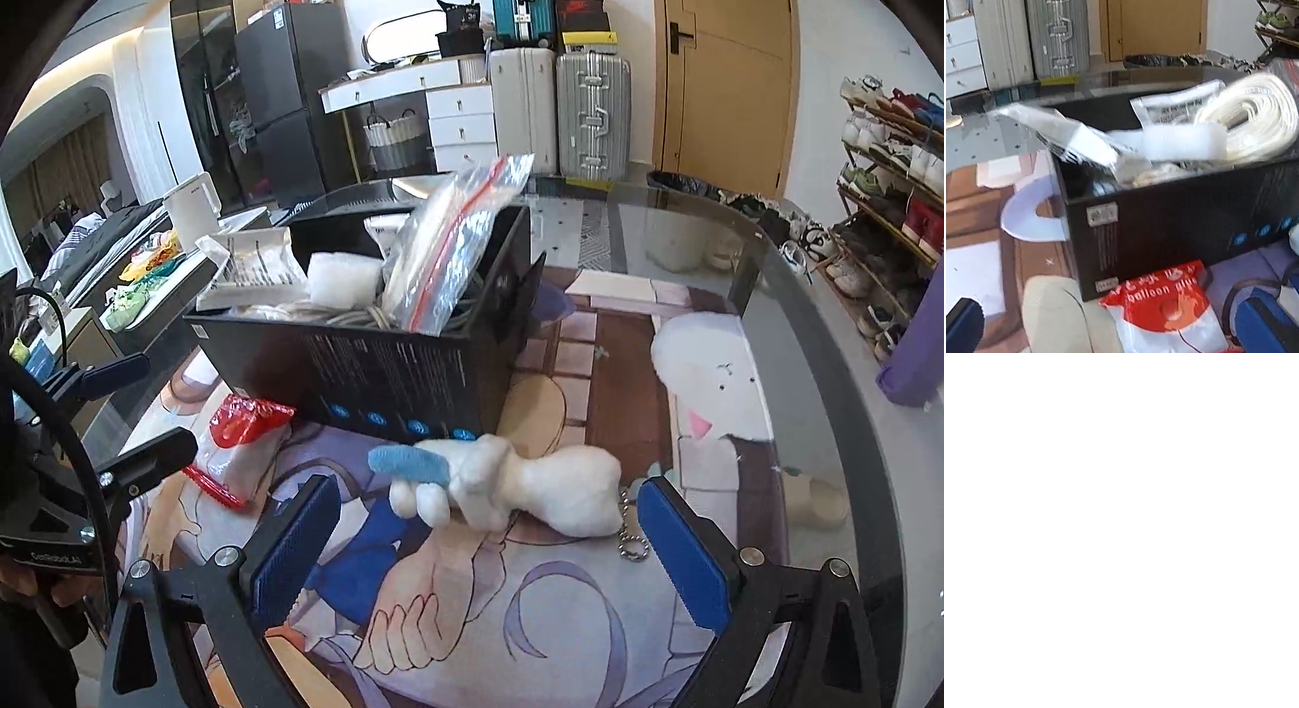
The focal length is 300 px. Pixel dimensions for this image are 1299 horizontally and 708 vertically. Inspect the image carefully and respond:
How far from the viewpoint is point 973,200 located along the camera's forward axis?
0.235 meters

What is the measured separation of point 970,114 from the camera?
0.426m

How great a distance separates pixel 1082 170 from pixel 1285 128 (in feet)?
0.429

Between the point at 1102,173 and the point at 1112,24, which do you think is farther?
the point at 1112,24

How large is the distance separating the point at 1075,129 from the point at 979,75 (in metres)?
1.793

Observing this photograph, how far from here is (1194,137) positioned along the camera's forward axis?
0.566 feet

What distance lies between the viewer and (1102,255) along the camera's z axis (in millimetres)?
140

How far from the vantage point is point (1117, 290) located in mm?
143

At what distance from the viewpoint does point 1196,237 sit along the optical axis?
155 mm

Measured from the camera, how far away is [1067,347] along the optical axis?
0.446 feet

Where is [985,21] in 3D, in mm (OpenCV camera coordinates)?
(-756, -911, 1428)

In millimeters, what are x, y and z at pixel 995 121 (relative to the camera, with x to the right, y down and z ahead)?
(-176, -81, 392)

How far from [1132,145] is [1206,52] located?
258.0 cm

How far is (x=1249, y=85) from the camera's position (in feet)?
0.629

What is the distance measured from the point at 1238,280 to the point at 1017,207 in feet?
0.560

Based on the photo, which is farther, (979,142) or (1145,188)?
(979,142)

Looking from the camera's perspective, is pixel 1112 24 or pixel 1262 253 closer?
pixel 1262 253

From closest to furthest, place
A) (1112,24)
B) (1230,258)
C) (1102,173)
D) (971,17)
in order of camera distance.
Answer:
(1102,173) < (1230,258) < (971,17) < (1112,24)

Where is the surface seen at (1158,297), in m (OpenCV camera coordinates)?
(0.018, 0.058, 0.138)

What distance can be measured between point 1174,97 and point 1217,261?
0.418ft

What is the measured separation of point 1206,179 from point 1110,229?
4.9cm

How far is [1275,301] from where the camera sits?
6.10 inches

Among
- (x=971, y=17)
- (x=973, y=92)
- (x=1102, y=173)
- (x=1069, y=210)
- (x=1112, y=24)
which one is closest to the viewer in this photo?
(x=1069, y=210)
